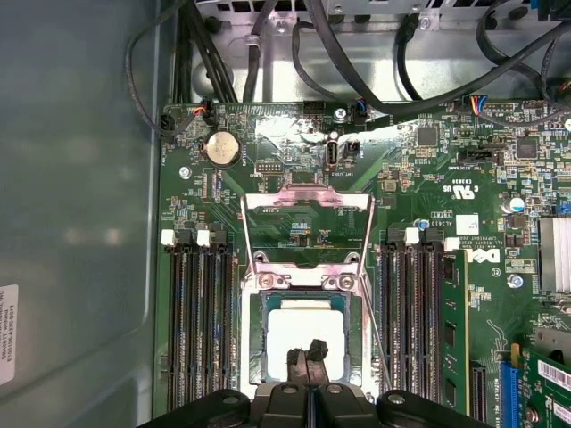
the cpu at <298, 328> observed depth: 202 mm
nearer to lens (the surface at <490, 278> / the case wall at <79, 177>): the case wall at <79, 177>
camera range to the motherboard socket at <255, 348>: 209 mm
